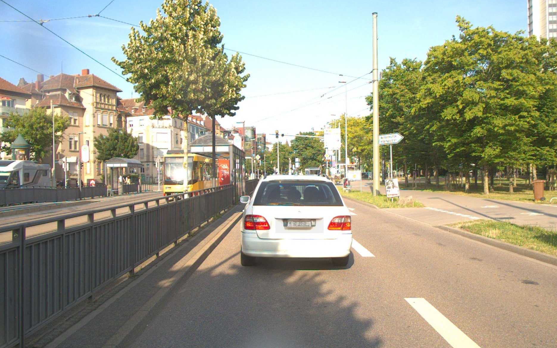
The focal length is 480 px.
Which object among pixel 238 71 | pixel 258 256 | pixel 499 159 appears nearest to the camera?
pixel 258 256

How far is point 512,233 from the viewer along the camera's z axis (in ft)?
36.9

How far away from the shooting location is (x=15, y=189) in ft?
84.5

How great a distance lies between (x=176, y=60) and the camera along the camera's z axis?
12.6 m

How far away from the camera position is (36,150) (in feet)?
197

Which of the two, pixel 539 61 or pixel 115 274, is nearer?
pixel 115 274

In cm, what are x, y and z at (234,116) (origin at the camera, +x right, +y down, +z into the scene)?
(-126, -156, 1366)

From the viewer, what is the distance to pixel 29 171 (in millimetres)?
30602

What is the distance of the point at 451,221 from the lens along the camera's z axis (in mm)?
15190

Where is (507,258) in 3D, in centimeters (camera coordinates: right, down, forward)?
(413, 146, 862)

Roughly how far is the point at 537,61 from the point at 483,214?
14504 mm

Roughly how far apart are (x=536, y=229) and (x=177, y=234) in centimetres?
872

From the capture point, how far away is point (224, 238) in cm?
1136

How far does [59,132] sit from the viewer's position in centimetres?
6182

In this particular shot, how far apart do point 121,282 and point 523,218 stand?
41.8 ft

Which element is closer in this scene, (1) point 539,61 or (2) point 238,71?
(2) point 238,71

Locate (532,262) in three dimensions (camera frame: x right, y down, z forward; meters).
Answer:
(4.40, 1.45, 8.25)

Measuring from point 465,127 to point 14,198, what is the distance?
85.3ft

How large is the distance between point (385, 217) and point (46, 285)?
48.0 ft

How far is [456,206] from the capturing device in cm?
2061

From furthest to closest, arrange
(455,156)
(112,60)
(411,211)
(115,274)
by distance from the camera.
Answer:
1. (455,156)
2. (411,211)
3. (112,60)
4. (115,274)

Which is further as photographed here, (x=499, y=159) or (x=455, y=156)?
(x=455, y=156)

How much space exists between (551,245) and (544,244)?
18 cm
